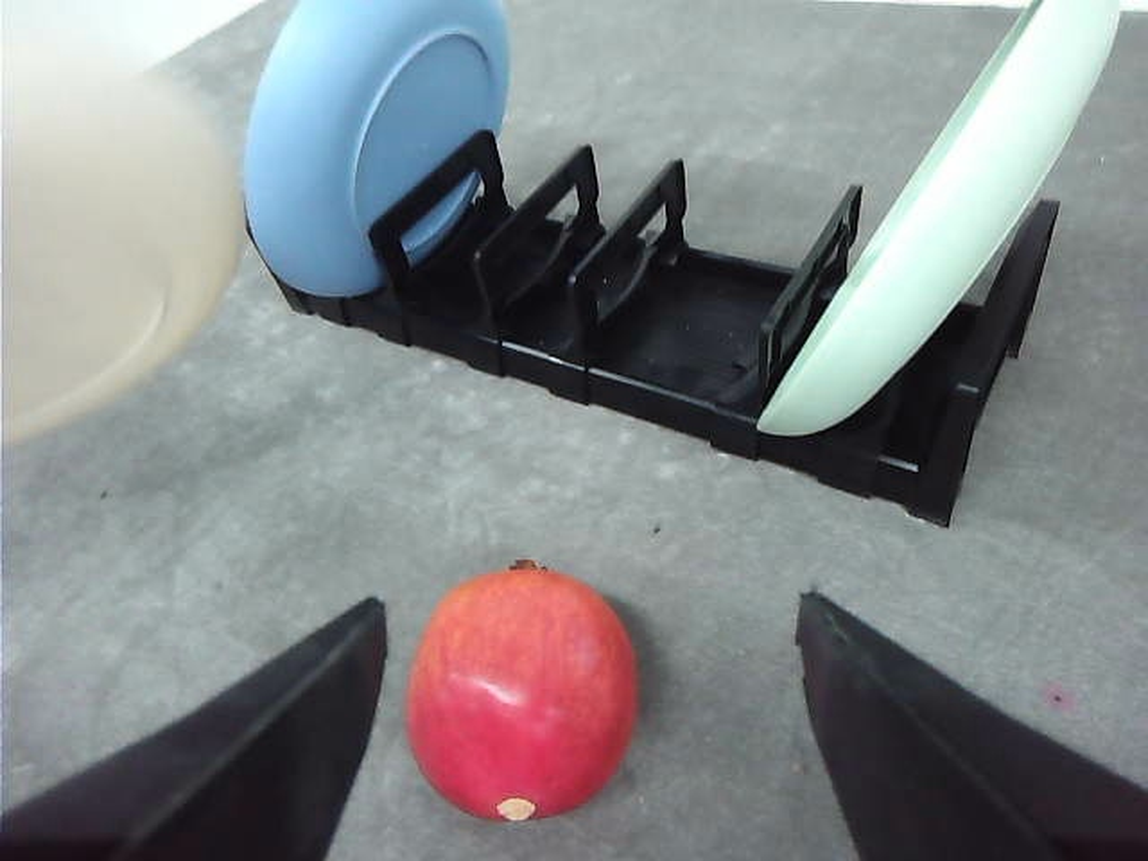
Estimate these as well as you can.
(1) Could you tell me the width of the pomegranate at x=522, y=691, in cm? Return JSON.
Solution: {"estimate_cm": 7}
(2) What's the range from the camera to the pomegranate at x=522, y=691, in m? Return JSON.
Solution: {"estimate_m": 0.24}
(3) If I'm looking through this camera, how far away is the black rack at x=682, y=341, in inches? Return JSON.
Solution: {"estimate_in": 17}
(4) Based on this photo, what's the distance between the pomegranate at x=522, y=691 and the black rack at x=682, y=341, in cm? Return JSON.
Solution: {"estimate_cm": 23}
